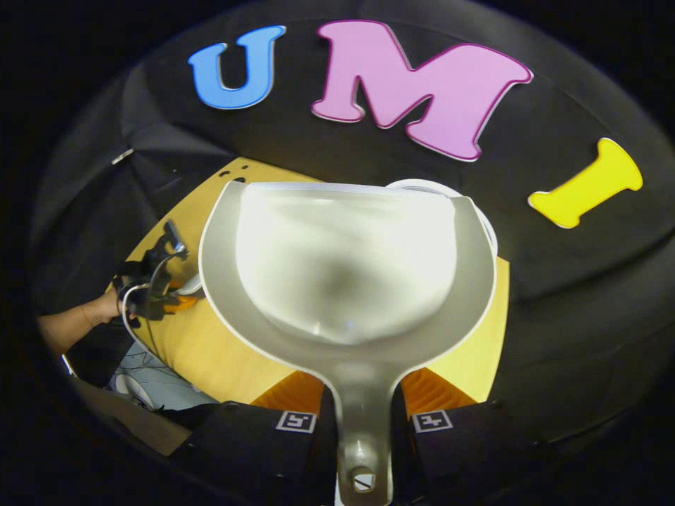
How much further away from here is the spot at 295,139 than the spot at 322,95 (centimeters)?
Approximately 17.0 cm.
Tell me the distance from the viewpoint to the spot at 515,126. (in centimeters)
Estimated at 23.9 cm.
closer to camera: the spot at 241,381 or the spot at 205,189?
Should be the spot at 241,381.
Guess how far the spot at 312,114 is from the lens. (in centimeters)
The camera is 44.4 cm from the spot at 312,114.
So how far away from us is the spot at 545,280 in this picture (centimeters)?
Looks like 50.3 cm.
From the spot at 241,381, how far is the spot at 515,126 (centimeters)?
roughly 80.0 cm
